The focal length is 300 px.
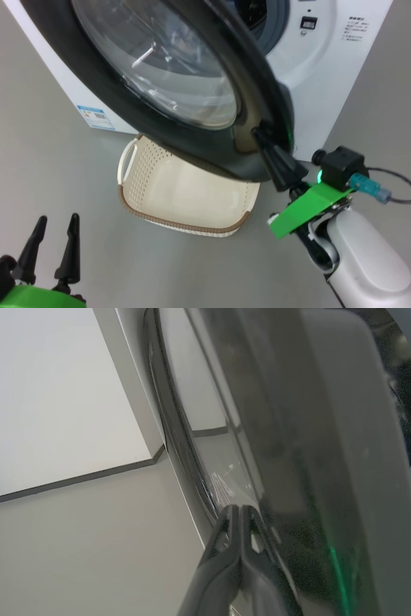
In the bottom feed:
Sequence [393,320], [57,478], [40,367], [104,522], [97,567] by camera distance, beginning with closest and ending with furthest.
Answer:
[393,320] → [97,567] → [104,522] → [40,367] → [57,478]

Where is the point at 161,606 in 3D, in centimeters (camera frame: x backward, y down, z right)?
(-70.8, 34.7, -10.4)

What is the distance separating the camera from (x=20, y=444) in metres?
1.554

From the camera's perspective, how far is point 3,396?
1439 millimetres

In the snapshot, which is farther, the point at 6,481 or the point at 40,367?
the point at 6,481

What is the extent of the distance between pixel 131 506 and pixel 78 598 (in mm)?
470

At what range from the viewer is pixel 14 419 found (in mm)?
1492

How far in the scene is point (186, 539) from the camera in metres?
0.931

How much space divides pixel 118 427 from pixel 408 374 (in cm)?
143.1

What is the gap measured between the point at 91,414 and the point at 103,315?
1.475ft

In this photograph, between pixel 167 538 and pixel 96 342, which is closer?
pixel 167 538

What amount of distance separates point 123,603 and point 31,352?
3.833 feet

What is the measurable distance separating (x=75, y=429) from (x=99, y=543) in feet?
2.285

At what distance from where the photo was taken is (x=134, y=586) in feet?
2.626

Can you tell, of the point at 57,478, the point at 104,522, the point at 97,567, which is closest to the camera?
the point at 97,567

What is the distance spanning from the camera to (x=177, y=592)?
2.417 feet

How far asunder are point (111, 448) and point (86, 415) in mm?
204

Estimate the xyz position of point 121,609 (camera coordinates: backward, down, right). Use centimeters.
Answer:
(-74.0, 36.6, -20.8)

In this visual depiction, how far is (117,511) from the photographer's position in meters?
1.238

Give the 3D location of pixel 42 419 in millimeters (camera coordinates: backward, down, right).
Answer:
(-1485, -210, -789)

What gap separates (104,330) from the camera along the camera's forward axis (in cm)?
131.3

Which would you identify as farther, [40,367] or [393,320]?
[40,367]

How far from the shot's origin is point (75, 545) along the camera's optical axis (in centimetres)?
108.2
